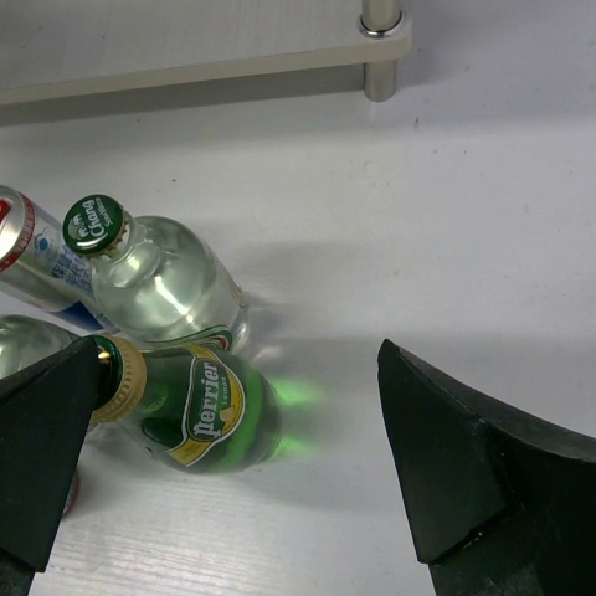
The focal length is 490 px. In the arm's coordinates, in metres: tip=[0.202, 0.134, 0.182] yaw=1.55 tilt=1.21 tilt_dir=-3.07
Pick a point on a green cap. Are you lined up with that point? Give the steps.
Green cap: pixel (94, 224)
Going straight down, the gripper lands at: (316, 411)
Gap right in the picture ≈ -0.063 m
Gap up in the picture ≈ 0.060 m
Picture right, in the arm's axes = (cos(yaw), sin(yaw)) = (cos(1.55), sin(1.55)) = (0.021, 1.000)
Picture up, in the arm's axes = (-sin(yaw), cos(yaw)) = (-1.000, 0.021)
Move = gap right · picture right + gap up · picture up = -0.063 · (0.021, 1.000) + 0.060 · (-1.000, 0.021) = (-0.061, -0.062) m
Target = tip + move = (0.202, 0.134) + (-0.061, -0.062) = (0.141, 0.072) m
Length of the move = √((-0.061)² + (-0.062)²) = 0.087 m
Lined up (within 0.02 m)? 0.087 ≥ 0.02, so no
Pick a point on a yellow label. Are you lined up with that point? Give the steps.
Yellow label: pixel (207, 421)
Going straight down, the gripper lands at: (316, 411)
Gap right in the picture ≈ -0.030 m
Gap up in the picture ≈ -0.015 m
Picture right, in the arm's axes = (cos(yaw), sin(yaw)) = (cos(1.55), sin(1.55)) = (0.021, 1.000)
Picture up, in the arm's axes = (-sin(yaw), cos(yaw)) = (-1.000, 0.021)
Move = gap right · picture right + gap up · picture up = -0.030 · (0.021, 1.000) + (-0.015) · (-1.000, 0.021) = (0.014, -0.030) m
Target = tip + move = (0.202, 0.134) + (0.014, -0.030) = (0.216, 0.104) m
Length of the move = √(0.014² + (-0.030)²) = 0.033 m
Lined up (within 0.02 m)? 0.033 ≥ 0.02, so no
